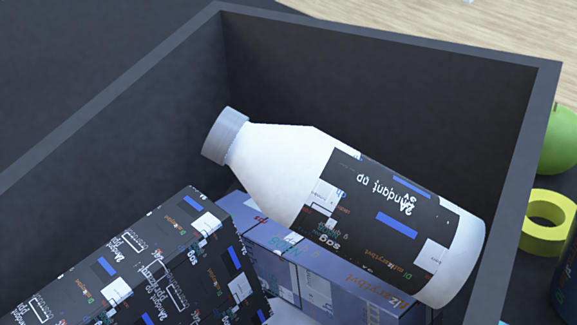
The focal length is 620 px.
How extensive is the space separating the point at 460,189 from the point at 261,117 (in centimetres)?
17.2

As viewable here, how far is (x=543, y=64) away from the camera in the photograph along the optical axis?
0.398 m

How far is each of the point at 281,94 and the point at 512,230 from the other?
0.255 meters

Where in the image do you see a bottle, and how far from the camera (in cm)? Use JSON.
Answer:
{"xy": [351, 205], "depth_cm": 31.1}

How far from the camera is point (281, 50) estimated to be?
0.475 metres

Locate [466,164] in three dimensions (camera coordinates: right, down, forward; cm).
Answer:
(13.3, 0.1, 46.4)

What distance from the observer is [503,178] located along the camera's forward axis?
0.457m

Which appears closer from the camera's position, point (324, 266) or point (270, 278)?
point (324, 266)

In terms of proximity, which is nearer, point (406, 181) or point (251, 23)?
point (406, 181)

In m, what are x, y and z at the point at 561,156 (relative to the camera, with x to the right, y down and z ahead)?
(0.235, -0.005, 0.534)

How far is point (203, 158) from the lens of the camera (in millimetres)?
511

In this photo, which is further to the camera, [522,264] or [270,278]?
[522,264]

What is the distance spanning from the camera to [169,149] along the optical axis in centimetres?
45.9

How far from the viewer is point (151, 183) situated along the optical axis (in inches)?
17.61

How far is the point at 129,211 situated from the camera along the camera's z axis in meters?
0.431

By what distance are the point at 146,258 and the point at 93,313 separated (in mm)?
35

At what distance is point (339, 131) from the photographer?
1.634 feet

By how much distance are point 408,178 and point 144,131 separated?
210 mm
